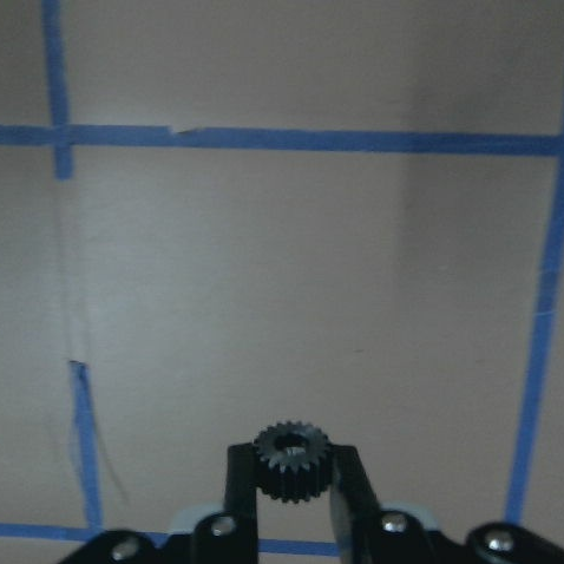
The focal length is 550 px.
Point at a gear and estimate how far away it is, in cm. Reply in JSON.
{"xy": [294, 471], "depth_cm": 13.7}
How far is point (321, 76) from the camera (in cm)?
25.9
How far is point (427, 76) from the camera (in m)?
0.26
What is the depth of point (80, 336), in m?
0.30
